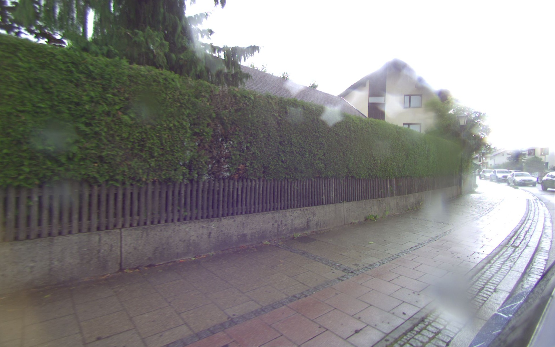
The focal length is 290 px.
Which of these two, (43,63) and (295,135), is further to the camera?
(295,135)

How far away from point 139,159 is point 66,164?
2.48ft

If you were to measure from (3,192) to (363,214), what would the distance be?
665cm

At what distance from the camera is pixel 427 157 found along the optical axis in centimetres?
1063

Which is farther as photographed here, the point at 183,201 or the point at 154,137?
the point at 183,201

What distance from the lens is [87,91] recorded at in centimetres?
323

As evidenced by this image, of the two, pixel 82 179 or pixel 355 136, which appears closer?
pixel 82 179

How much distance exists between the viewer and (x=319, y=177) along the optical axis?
630cm

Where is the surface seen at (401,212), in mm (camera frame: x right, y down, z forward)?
(3790, 1226, 8524)

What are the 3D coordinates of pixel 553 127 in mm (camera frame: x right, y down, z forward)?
(50969, -7523, 52183)

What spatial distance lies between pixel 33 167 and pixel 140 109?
1.26 meters

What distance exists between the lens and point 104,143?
3.36 metres

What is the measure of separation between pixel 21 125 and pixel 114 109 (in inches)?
37.4

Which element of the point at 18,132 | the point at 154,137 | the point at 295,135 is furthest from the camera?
the point at 295,135

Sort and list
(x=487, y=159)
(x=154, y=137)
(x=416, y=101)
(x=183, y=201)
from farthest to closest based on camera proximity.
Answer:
(x=487, y=159)
(x=416, y=101)
(x=183, y=201)
(x=154, y=137)

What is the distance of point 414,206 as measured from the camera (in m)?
9.62

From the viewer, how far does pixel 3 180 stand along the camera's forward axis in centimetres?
289

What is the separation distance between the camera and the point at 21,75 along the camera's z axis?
2896 mm

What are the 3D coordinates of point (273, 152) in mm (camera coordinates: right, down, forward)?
(-4, -304, 5170)

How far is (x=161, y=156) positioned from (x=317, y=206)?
134 inches

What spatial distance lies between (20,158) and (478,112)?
19685 mm

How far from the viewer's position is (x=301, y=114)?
18.6ft

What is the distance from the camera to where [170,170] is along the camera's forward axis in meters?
3.90
